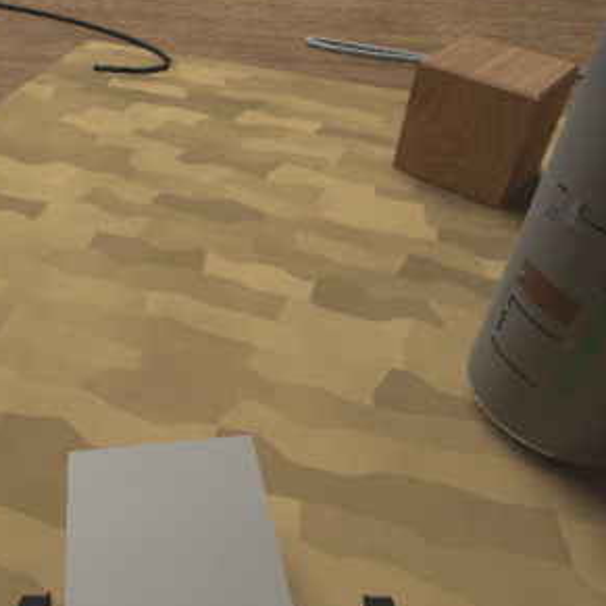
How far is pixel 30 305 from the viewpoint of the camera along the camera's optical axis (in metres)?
0.20

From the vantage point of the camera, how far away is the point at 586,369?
0.16 metres

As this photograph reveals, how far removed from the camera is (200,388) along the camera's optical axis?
18.7 centimetres

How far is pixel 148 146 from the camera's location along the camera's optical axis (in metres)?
0.29

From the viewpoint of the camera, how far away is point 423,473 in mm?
176

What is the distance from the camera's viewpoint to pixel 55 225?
9.33 inches

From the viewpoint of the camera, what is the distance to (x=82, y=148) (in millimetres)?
284

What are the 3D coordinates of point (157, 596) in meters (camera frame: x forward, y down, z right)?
(0.110, 0.050, -0.025)

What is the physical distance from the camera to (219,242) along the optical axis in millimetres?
243

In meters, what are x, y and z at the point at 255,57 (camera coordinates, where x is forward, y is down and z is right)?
(0.395, -0.150, -0.030)

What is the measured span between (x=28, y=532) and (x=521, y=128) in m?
0.22
